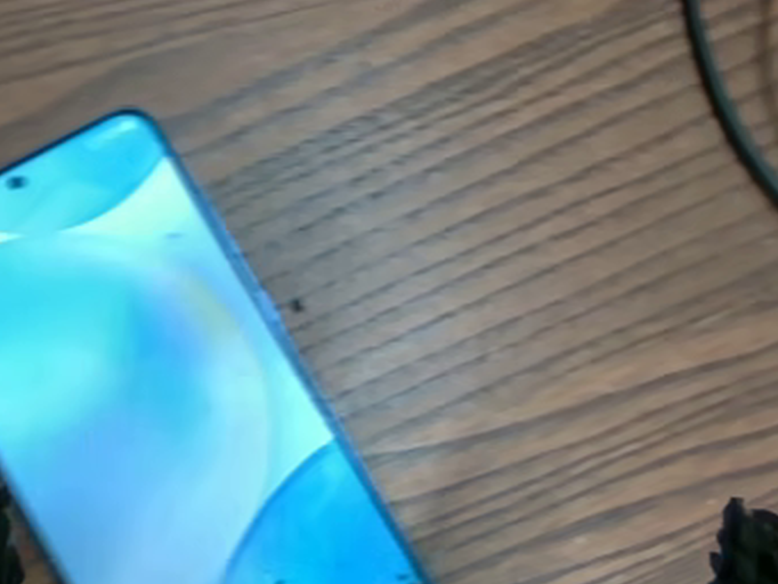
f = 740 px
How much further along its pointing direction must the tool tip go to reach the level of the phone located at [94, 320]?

Roughly 3.5 inches

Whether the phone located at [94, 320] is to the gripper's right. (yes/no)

No

